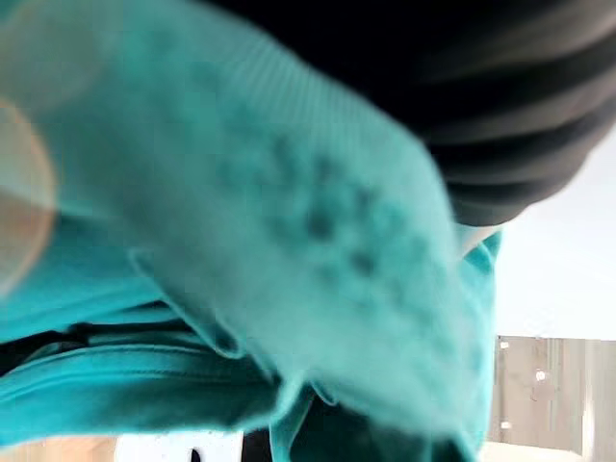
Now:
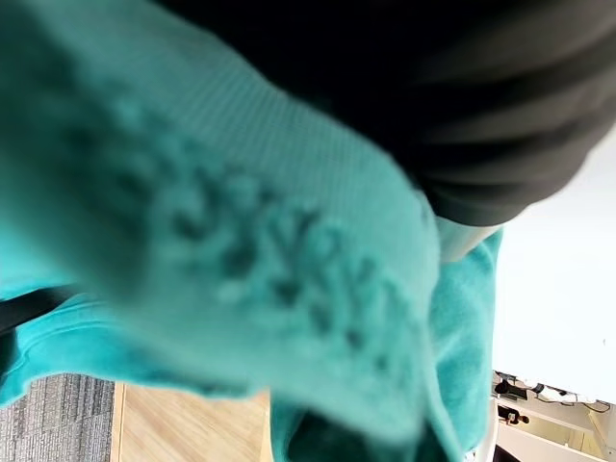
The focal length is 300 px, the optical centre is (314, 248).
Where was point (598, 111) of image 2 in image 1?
on the gripper
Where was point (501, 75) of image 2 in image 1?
on the gripper
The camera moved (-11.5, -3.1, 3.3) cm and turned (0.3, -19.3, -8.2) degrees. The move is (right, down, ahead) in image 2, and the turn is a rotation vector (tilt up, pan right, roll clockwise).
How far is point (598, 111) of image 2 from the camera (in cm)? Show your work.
Match in image 1: it moves with the camera, so can't triangulate
Estimated depth ≈ 6.7 cm
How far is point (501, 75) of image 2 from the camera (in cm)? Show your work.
Match in image 1: it moves with the camera, so can't triangulate
Estimated depth ≈ 6.1 cm
